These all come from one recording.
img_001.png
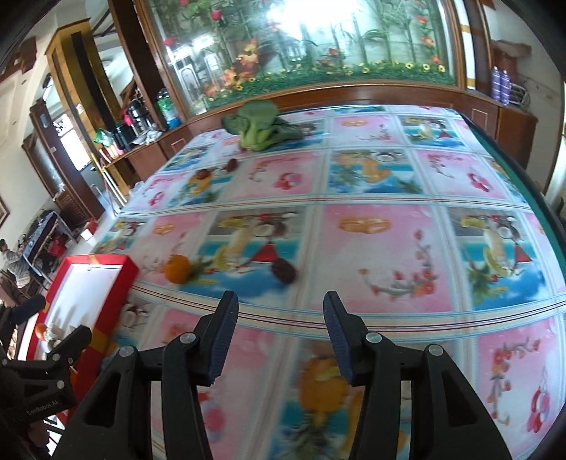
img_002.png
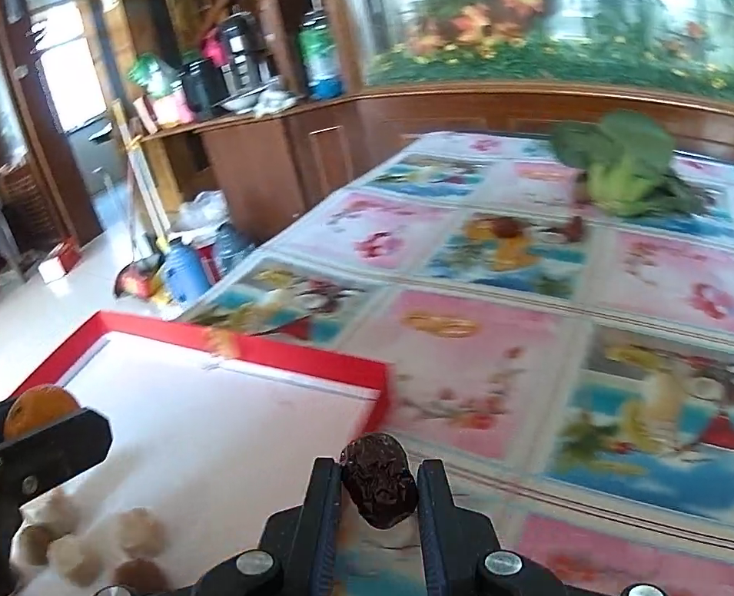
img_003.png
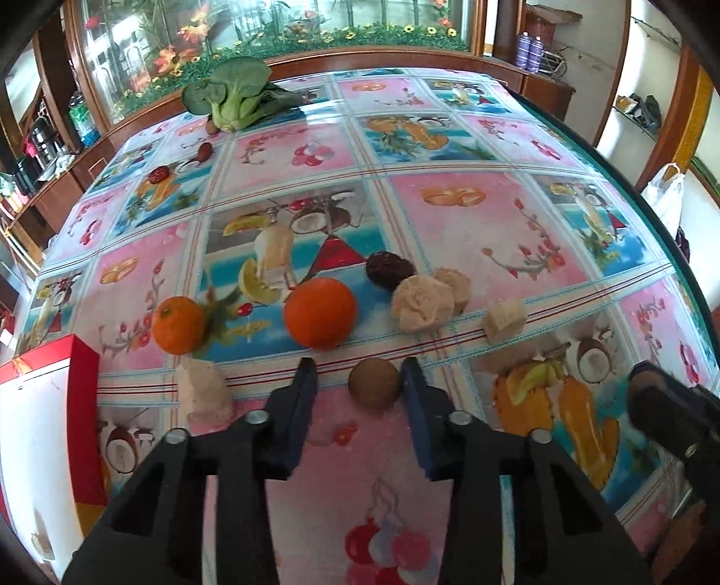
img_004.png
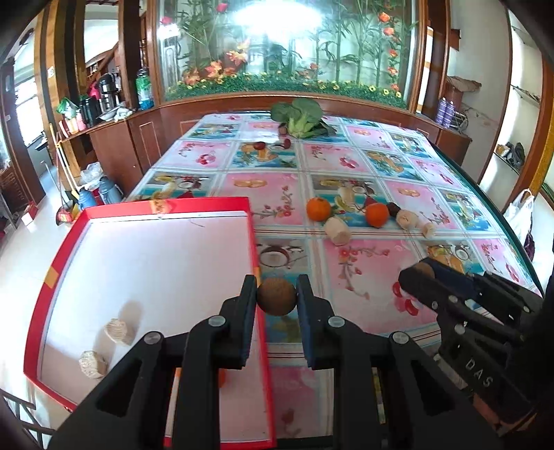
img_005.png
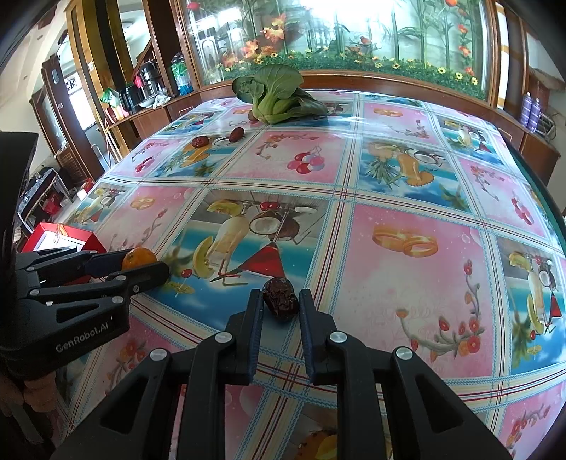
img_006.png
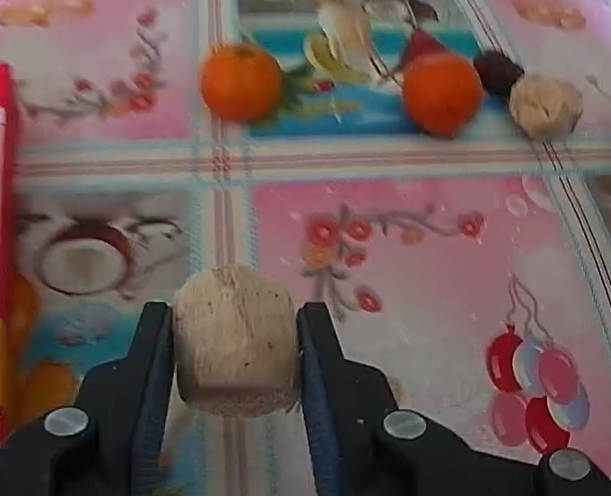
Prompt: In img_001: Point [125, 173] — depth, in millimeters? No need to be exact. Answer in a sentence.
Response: Point [125, 173] lies at roughly 1657mm from the camera.

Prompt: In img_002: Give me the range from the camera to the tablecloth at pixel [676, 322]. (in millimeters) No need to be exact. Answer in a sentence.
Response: The tablecloth at pixel [676, 322] lies at roughly 270mm from the camera.

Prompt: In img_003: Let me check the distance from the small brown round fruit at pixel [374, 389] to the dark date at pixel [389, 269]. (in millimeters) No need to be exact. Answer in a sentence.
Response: From the small brown round fruit at pixel [374, 389] to the dark date at pixel [389, 269] it is 62mm.

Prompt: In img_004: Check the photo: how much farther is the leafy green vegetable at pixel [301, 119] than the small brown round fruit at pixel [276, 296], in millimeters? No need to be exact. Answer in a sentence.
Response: From the camera, the leafy green vegetable at pixel [301, 119] is more distant than the small brown round fruit at pixel [276, 296] by 345mm.

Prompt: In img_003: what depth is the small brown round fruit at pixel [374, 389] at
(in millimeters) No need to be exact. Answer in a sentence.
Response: In camera coordinates, the small brown round fruit at pixel [374, 389] has a depth of 106mm.

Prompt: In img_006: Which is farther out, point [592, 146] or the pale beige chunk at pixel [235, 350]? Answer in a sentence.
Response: Given point [592, 146] and the pale beige chunk at pixel [235, 350], the farther one from the lens is point [592, 146].

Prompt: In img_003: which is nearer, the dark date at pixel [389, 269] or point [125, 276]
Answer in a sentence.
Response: Of the dark date at pixel [389, 269] and point [125, 276], the shallower in depth is the dark date at pixel [389, 269].

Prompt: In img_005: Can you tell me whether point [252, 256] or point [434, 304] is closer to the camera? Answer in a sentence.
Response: When point [252, 256] and point [434, 304] are compared by distance to the camera, the closer is point [434, 304].

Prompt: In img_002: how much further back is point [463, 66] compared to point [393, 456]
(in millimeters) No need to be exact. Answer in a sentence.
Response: The camera's distance to point [463, 66] is greater than its distance to point [393, 456] by 1132mm.

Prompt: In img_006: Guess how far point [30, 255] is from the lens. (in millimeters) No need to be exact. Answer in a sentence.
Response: The distance between the lens and point [30, 255] is 169mm.

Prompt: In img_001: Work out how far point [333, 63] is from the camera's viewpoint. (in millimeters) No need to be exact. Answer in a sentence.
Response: The camera is separated from point [333, 63] by 876mm.

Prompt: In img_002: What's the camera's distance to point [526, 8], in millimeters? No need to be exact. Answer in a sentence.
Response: Seen from the camera, point [526, 8] lies at a depth of 1060mm.

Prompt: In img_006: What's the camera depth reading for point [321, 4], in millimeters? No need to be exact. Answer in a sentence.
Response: From where the picture was taken, point [321, 4] is about 260mm away.

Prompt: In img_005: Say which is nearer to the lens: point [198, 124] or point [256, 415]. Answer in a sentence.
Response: The nearer to the camera, of point [198, 124] and point [256, 415], is point [256, 415].

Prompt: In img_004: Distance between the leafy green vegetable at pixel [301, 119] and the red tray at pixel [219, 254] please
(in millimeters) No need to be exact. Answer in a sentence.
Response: Measured point to point, the leafy green vegetable at pixel [301, 119] and the red tray at pixel [219, 254] are 382mm apart.

